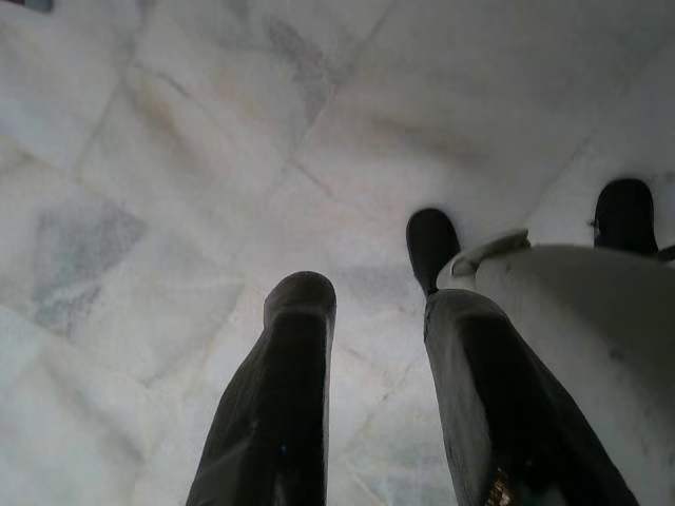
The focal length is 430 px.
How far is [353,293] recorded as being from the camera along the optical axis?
63.2cm

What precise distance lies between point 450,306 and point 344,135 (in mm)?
541

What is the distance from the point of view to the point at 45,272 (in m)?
0.684

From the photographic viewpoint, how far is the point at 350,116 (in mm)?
590

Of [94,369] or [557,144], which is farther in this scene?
[94,369]

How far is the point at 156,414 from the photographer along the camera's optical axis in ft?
2.315

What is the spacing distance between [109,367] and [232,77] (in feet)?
1.642

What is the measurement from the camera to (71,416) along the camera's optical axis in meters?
0.724

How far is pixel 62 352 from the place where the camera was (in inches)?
27.78

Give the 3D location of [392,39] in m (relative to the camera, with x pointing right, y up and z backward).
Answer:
(0.068, 0.281, -0.566)

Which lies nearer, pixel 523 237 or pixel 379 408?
pixel 523 237

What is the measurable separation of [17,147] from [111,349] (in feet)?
1.123

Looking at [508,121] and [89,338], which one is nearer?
[508,121]

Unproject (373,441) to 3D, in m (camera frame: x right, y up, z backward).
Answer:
(0.051, -0.293, -0.665)

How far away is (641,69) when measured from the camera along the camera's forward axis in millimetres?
538

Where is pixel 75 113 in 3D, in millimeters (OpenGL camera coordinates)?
(-392, 205, -630)

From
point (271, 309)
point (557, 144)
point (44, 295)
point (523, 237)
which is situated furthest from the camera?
point (44, 295)

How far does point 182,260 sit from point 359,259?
0.269 meters

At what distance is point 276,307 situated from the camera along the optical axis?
8.6 centimetres

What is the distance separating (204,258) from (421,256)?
1.060 ft

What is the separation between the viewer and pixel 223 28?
0.587 meters

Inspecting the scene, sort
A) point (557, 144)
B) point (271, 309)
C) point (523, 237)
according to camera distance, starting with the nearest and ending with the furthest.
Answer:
point (271, 309)
point (523, 237)
point (557, 144)

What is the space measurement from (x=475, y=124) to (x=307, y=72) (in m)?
0.238
